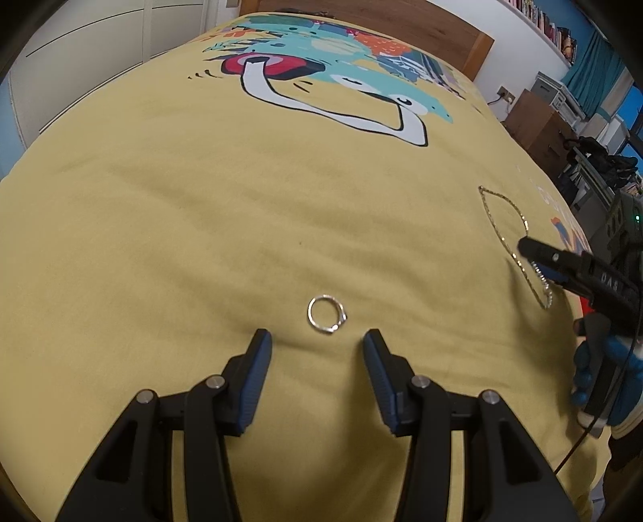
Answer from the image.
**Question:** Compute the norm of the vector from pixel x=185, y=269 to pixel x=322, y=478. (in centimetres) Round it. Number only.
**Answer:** 13

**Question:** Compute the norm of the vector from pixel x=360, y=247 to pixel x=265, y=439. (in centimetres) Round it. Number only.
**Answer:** 12

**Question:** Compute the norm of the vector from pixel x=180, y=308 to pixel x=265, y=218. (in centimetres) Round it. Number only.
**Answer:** 7

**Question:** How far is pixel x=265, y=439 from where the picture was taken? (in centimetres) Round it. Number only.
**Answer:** 9

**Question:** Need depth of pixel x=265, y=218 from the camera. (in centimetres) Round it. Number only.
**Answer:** 14

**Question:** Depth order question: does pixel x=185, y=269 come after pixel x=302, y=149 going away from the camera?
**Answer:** Nope

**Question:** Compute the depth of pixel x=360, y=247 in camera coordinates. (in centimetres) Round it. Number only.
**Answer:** 15

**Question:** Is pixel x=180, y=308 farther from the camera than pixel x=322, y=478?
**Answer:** Yep

